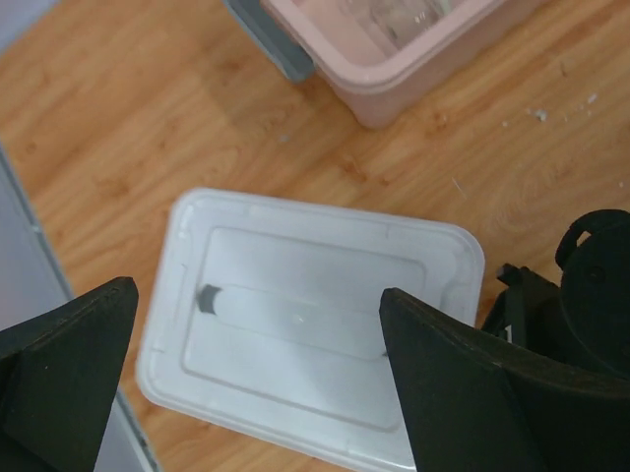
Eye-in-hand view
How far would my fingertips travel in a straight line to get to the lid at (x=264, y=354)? 27.1 centimetres from the fingertips.
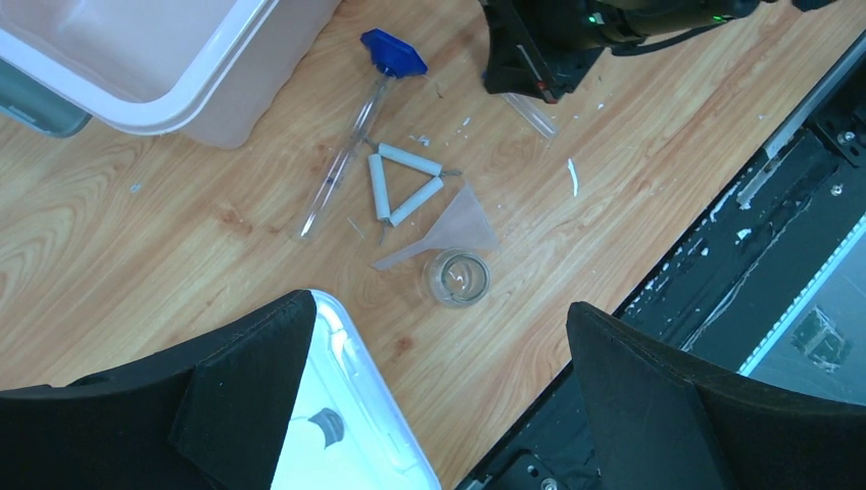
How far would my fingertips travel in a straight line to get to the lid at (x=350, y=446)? 25.7 centimetres from the fingertips.
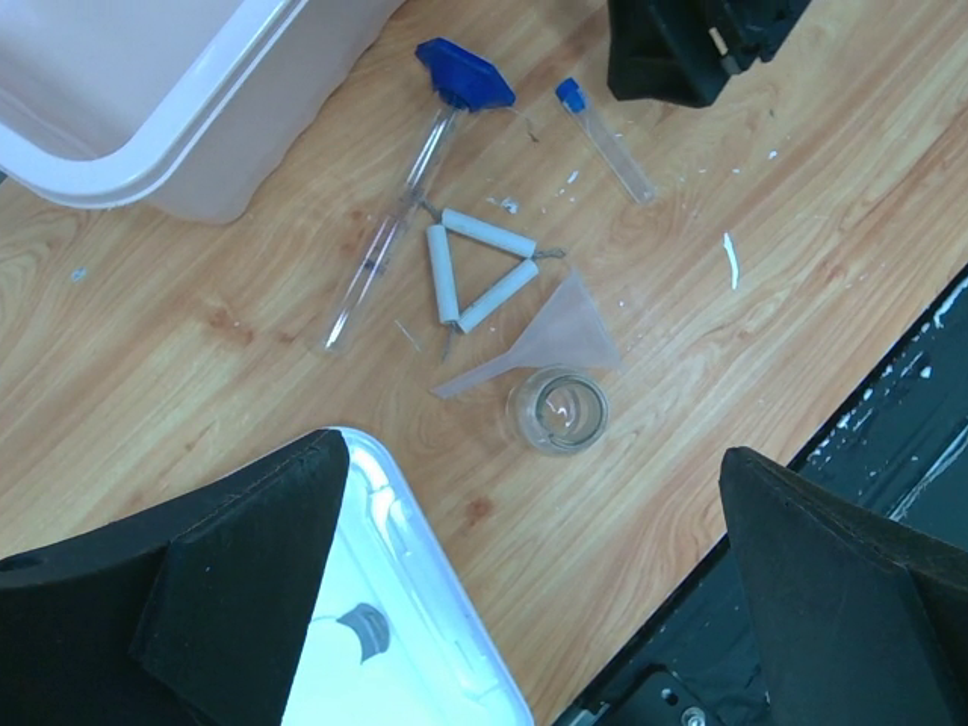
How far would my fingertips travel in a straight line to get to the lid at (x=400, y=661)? 25.6 centimetres from the fingertips.
